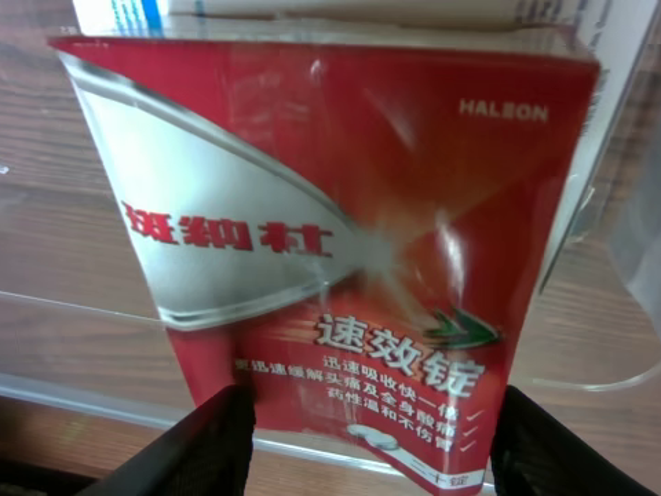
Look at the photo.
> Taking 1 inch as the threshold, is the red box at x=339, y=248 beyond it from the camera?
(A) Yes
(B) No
(A)
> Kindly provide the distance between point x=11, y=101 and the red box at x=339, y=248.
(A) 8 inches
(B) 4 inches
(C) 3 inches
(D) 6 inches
(A)
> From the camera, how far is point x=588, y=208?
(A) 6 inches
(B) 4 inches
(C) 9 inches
(A)
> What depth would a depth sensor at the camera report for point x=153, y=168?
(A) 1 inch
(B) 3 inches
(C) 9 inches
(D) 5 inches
(B)
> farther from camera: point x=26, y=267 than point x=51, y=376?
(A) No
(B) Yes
(A)
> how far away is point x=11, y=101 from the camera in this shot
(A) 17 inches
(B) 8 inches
(B)
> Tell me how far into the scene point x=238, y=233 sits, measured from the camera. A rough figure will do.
3 inches
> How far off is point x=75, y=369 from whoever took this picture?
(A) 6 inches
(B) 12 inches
(B)
